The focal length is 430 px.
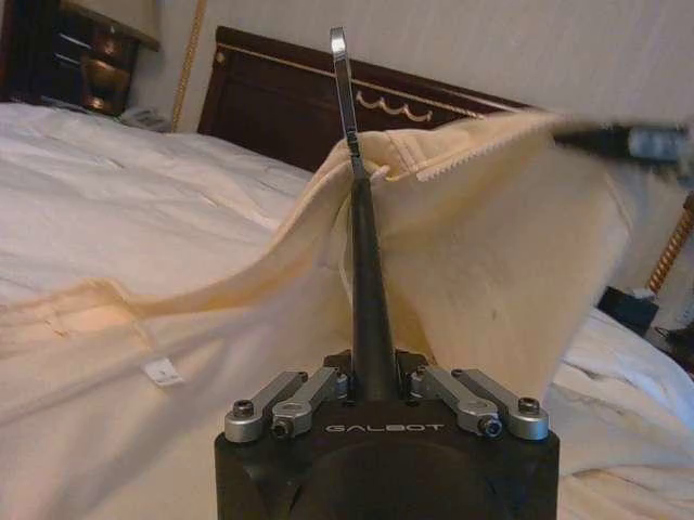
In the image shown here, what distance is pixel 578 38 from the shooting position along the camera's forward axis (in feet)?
5.02

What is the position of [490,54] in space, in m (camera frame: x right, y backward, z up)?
(0.552, -1.654, 0.825)

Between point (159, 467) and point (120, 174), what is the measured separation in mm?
730

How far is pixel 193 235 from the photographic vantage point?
61.1 centimetres

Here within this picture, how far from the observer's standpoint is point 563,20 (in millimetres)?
1544

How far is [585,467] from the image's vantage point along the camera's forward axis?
339 mm

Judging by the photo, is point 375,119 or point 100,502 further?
point 375,119

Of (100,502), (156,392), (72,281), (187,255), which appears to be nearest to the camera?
(100,502)

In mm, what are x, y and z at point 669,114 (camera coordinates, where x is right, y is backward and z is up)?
(1094, -1446, 519)

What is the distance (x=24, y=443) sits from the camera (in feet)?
0.64

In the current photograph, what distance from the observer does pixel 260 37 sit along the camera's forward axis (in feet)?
6.49

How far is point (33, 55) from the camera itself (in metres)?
2.79

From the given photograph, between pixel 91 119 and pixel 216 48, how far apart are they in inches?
41.98

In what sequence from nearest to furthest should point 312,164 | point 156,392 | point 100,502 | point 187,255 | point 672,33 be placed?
point 100,502 < point 156,392 < point 187,255 < point 672,33 < point 312,164

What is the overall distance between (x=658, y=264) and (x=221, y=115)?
2.00 meters

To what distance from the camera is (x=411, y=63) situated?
178.2cm

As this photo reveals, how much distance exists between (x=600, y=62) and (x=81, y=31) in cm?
307.1

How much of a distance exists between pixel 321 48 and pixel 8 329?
196.1cm

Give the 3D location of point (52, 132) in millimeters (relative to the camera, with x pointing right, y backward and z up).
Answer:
(-774, -1105, 349)

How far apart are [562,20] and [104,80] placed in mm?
2077

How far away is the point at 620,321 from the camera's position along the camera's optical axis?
1.35 metres

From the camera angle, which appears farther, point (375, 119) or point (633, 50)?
point (375, 119)

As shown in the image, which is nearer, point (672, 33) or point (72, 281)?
point (72, 281)
